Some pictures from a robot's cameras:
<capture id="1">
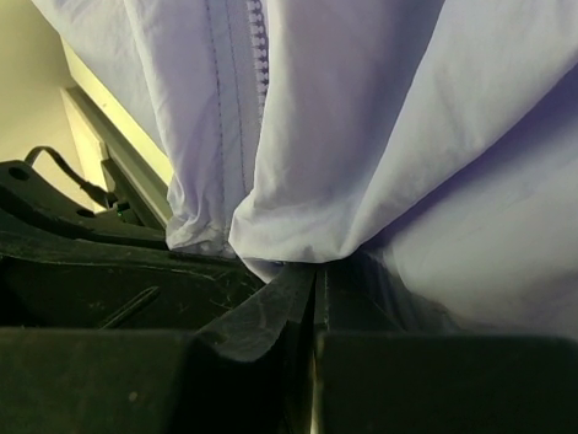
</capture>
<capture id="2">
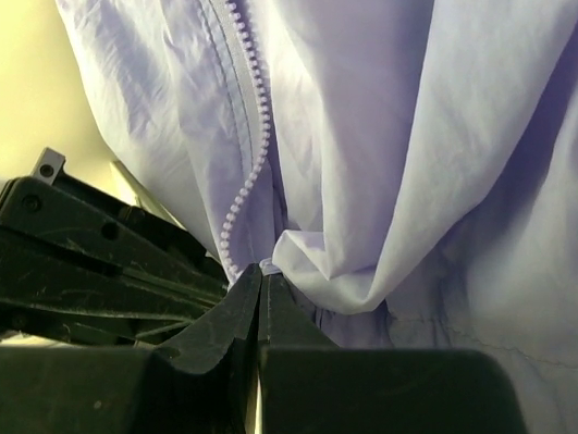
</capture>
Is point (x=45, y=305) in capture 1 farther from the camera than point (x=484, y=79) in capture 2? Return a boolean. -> true
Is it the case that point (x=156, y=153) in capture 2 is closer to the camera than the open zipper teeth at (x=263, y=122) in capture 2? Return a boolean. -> false
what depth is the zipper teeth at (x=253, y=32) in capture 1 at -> 143 mm
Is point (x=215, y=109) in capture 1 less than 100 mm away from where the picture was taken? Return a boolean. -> false
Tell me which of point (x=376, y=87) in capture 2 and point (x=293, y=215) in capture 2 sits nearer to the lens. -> point (x=376, y=87) in capture 2
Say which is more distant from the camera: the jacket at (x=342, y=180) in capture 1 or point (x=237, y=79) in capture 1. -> point (x=237, y=79) in capture 1
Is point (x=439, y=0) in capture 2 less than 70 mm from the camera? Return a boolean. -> false
